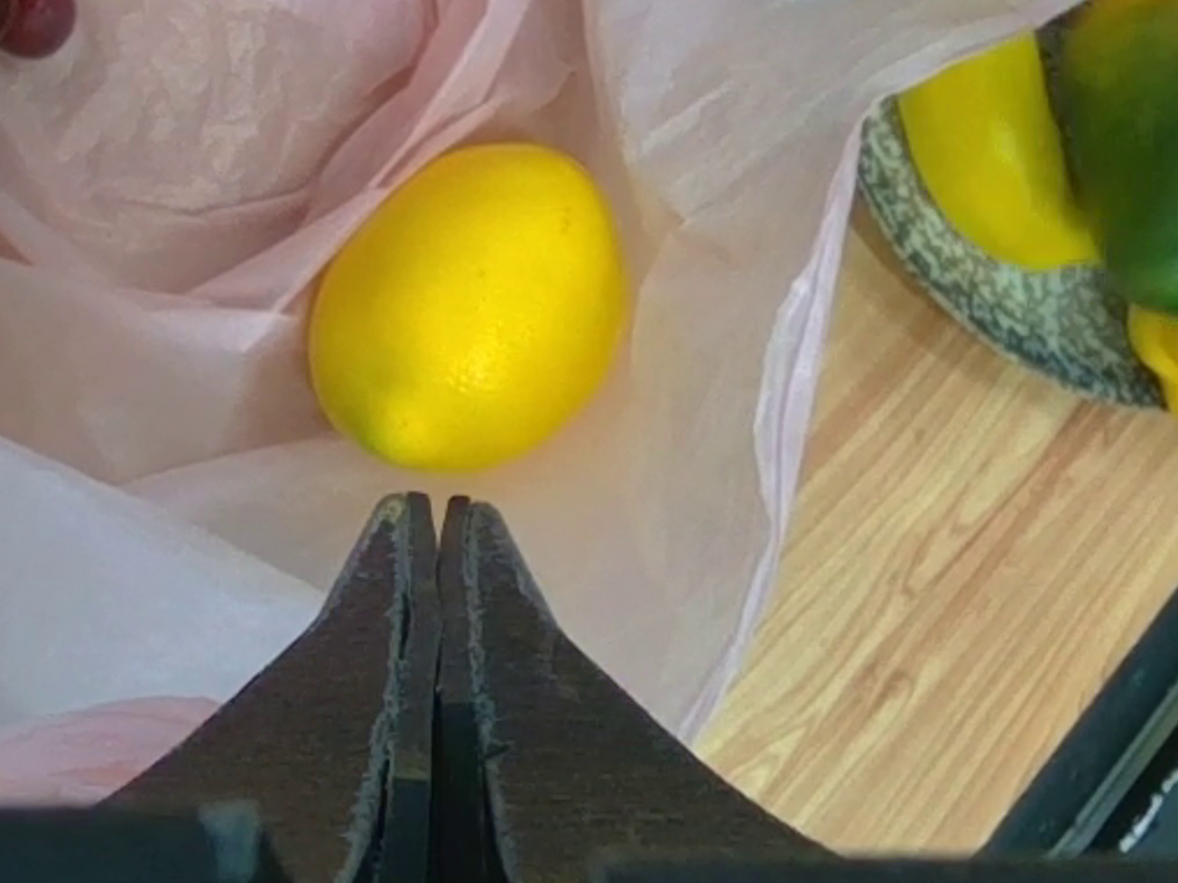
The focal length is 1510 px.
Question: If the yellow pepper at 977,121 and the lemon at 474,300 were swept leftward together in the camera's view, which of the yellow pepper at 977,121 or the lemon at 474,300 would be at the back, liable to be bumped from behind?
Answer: The yellow pepper

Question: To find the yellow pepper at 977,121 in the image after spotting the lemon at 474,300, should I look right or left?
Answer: Right

